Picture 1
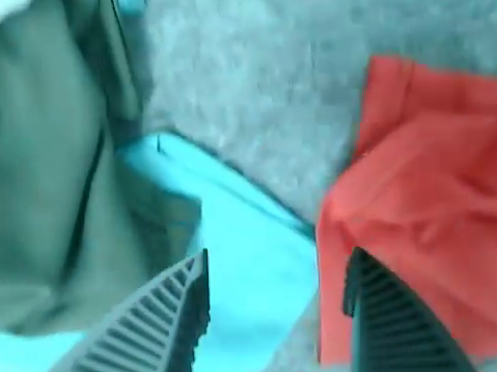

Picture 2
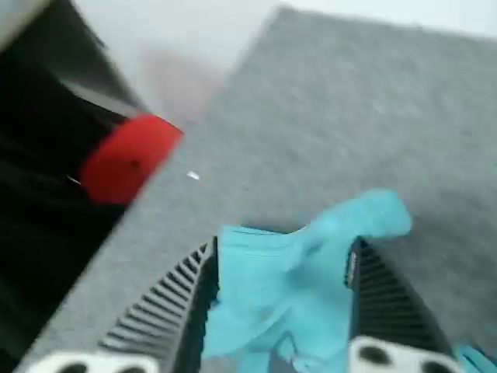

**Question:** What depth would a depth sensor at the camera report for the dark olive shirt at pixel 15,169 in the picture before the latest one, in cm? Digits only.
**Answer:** 17.6

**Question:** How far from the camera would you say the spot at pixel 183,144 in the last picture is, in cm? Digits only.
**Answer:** 42.0

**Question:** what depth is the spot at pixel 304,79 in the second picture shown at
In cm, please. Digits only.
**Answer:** 41.2

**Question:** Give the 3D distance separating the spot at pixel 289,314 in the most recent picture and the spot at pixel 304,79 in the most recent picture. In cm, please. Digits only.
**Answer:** 26.9

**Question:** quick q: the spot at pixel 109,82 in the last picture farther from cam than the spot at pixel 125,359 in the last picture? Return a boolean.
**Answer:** true

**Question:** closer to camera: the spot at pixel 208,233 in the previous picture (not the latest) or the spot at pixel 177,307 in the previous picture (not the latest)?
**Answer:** spot at pixel 177,307 in the previous picture (not the latest)

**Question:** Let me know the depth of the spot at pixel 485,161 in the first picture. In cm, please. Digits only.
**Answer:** 19.1

